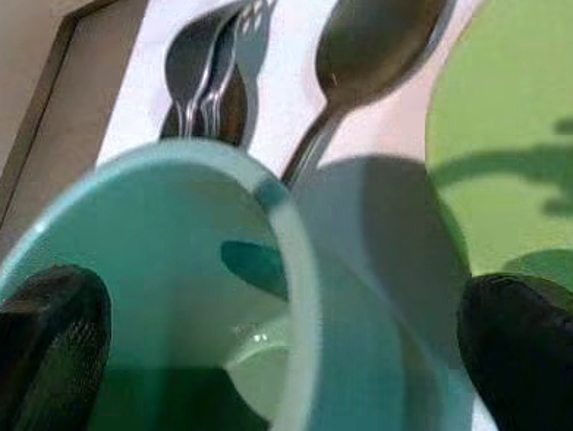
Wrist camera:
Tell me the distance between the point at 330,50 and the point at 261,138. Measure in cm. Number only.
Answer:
4.0
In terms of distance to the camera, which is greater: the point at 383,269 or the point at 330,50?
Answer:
point at 330,50
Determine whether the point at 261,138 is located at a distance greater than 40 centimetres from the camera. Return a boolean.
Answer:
false
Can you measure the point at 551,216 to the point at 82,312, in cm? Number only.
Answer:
10.8
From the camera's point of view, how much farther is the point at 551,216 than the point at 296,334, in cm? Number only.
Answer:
5.1
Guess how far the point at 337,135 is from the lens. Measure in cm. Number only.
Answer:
20.2
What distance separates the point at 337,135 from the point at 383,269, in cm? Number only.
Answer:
5.5
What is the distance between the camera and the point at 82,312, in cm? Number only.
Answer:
8.6
